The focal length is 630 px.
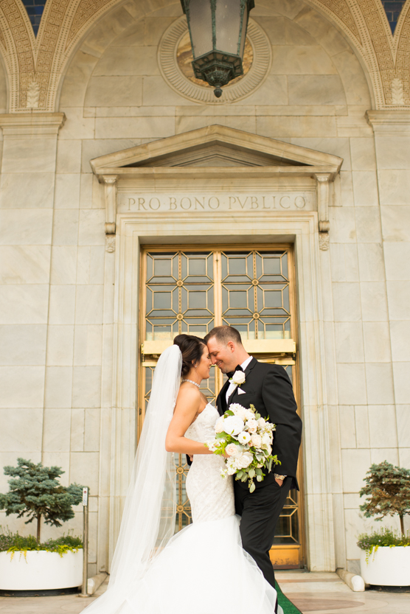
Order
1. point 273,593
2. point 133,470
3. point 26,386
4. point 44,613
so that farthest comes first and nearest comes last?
point 26,386
point 44,613
point 133,470
point 273,593

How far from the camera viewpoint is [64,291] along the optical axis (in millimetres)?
9468

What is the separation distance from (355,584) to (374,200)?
220 inches

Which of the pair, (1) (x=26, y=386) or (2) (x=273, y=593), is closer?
(2) (x=273, y=593)

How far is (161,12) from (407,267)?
5.91 meters

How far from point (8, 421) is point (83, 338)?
1565 millimetres

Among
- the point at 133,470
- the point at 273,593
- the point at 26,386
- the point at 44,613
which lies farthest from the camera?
the point at 26,386

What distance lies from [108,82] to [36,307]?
157 inches

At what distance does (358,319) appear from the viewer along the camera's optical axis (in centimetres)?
933

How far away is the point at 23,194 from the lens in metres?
9.81

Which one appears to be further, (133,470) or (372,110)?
(372,110)

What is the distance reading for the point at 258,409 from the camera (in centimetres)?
451

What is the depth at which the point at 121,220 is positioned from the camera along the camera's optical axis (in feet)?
31.7

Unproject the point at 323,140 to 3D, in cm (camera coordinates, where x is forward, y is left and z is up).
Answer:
(1009, -190, 267)

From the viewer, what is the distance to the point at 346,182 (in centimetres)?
989

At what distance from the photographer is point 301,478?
9.10 metres

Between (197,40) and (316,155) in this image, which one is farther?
(316,155)

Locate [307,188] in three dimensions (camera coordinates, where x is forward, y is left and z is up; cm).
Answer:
(979, -159, 185)

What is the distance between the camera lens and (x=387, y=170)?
9866mm

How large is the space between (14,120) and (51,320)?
3.28 metres

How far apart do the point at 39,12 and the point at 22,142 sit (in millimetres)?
2219

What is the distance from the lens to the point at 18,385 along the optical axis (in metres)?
9.07

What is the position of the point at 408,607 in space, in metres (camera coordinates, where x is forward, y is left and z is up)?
(6.09, -2.00, -2.96)
